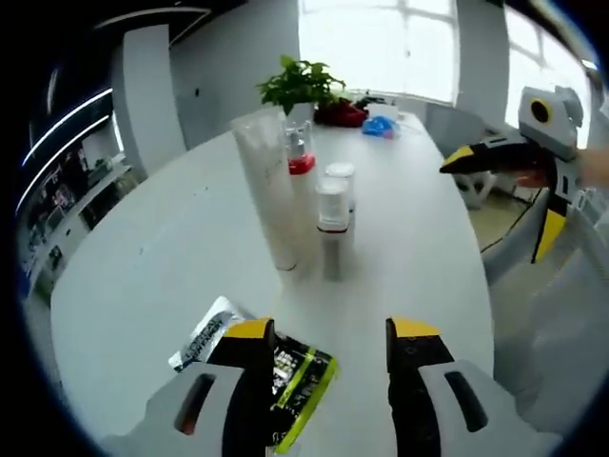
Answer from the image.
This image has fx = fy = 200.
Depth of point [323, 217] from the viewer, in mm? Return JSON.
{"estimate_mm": 174}
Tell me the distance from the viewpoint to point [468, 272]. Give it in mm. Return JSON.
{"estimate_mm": 227}
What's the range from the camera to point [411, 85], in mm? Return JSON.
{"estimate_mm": 1529}
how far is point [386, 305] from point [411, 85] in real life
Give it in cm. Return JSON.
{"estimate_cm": 226.7}
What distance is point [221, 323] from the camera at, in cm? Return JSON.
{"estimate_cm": 19.3}
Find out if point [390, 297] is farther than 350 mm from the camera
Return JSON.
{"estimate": false}
